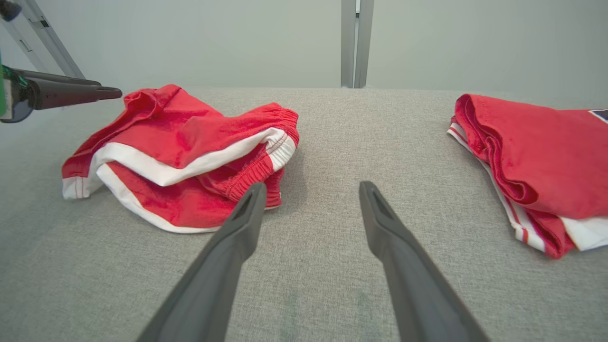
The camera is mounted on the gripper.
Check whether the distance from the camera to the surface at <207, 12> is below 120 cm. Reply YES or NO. YES
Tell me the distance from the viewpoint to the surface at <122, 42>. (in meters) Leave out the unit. 0.733
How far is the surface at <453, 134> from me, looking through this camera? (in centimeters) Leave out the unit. 26.8
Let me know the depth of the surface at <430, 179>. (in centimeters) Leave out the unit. 22.6
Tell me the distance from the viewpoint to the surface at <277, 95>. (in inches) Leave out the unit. 15.6
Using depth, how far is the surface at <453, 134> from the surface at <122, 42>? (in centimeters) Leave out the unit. 96.3
